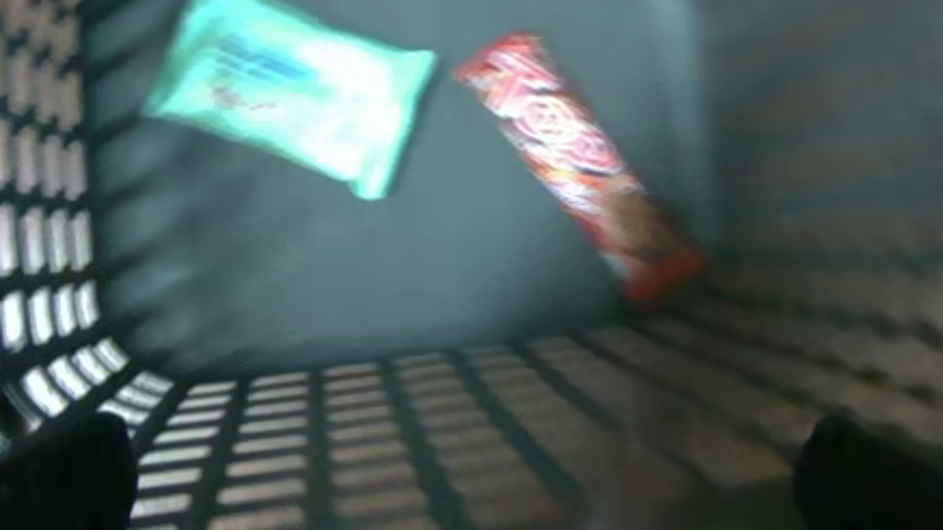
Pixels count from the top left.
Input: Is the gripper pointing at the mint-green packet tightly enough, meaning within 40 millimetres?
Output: no
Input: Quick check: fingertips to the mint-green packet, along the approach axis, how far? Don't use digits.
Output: two hundred ninety-five millimetres
